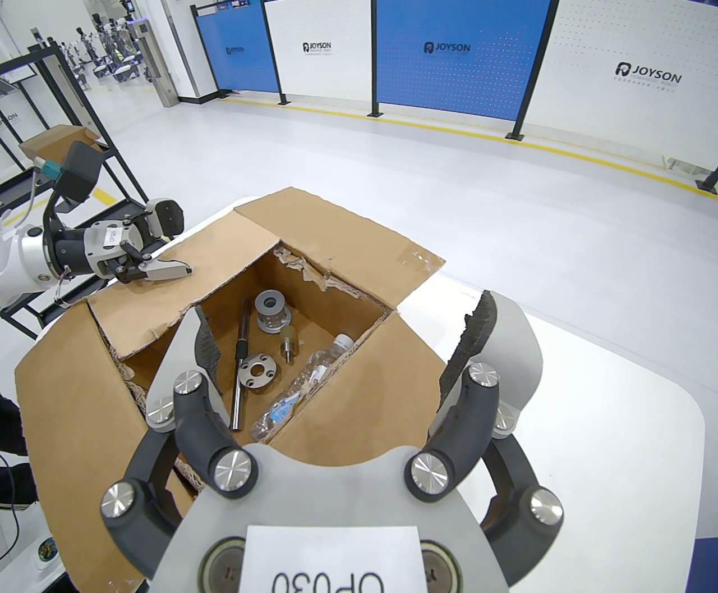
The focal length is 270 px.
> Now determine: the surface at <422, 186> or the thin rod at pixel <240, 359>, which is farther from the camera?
the surface at <422, 186>
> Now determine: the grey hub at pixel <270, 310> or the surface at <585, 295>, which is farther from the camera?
the surface at <585, 295>
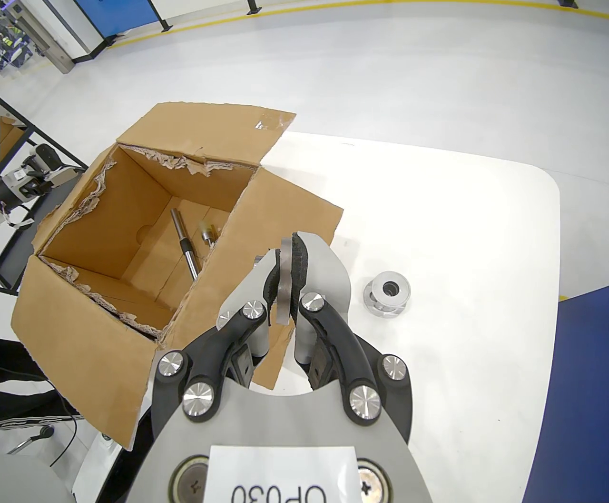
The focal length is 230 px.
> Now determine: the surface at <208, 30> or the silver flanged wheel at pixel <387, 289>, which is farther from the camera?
the surface at <208, 30>
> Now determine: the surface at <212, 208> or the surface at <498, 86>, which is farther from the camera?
the surface at <498, 86>
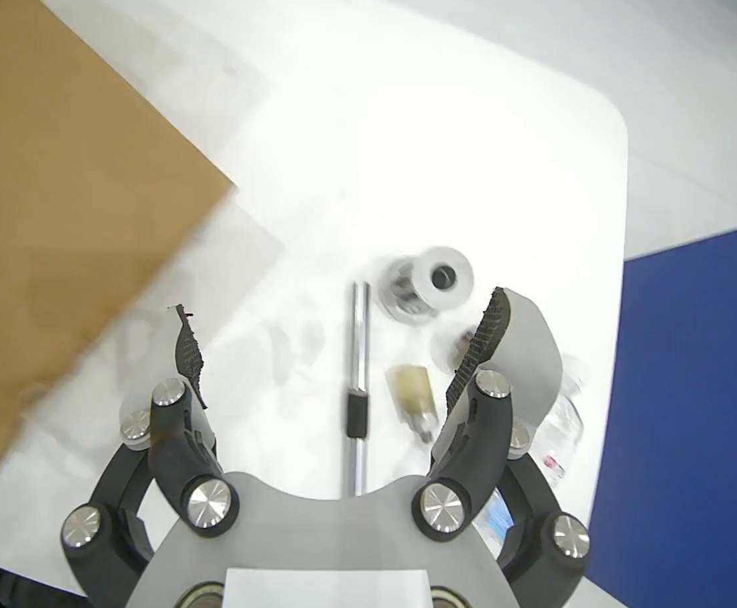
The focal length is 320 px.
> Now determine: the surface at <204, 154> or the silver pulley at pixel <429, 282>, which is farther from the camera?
the surface at <204, 154>
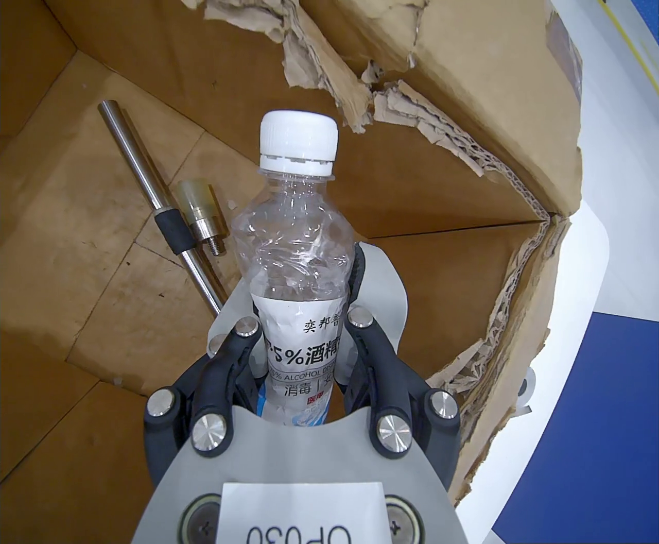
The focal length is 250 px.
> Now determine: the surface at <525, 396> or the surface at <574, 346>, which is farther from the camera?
the surface at <574, 346>
